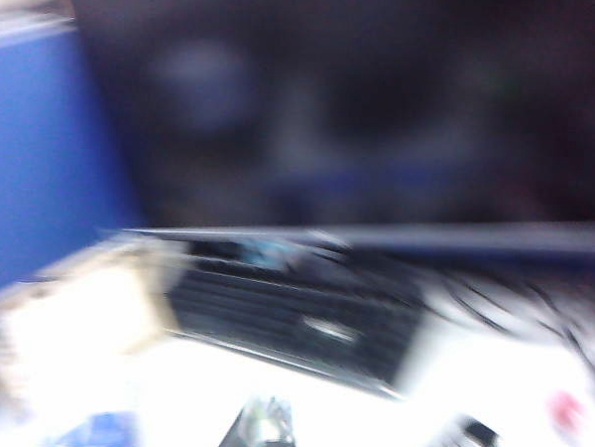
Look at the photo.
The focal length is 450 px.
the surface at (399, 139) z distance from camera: 447 mm.
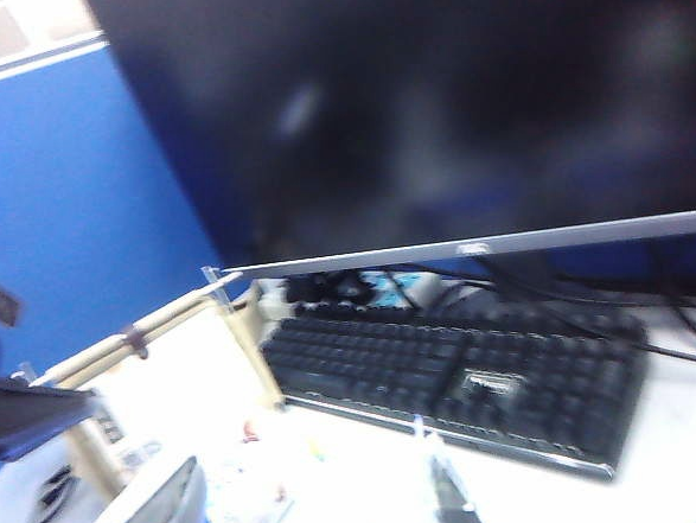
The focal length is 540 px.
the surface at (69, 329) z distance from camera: 730 mm.
